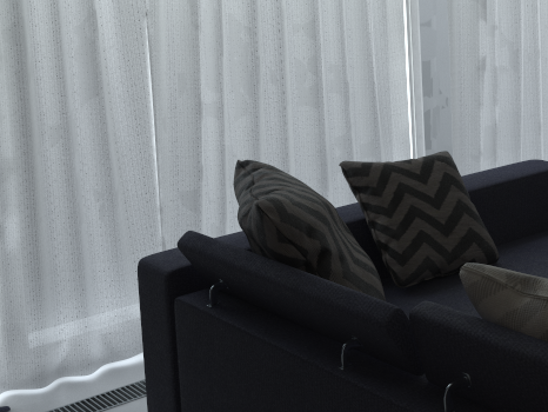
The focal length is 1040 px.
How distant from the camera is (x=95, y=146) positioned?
327cm

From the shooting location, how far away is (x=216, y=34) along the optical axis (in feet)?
11.3

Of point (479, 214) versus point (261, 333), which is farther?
point (479, 214)

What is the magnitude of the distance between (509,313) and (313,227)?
2.11 feet

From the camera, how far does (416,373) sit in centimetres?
214

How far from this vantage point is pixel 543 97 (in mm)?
4443

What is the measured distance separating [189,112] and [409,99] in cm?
108

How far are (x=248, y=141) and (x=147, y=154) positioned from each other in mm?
385

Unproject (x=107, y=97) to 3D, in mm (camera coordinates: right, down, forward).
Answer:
(-529, -345, 3297)

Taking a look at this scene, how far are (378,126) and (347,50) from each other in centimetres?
31

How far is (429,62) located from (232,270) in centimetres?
206

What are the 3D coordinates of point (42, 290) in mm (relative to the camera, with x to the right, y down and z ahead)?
(-704, 250, 3260)

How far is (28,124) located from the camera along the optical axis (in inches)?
122

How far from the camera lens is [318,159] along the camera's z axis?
12.4 feet

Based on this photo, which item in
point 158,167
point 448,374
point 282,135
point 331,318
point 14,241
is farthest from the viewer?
point 282,135

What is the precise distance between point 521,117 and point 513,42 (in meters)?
0.31

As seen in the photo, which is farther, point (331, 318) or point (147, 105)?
point (147, 105)

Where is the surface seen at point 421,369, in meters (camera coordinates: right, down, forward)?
(0.30, 0.32, 2.14)

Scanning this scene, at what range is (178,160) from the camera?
348 centimetres

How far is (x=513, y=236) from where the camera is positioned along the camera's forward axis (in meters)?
3.51

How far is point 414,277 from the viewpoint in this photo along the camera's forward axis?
2.99m

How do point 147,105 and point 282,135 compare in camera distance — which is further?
point 282,135

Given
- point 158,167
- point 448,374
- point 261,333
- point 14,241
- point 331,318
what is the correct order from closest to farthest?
point 448,374
point 331,318
point 261,333
point 14,241
point 158,167
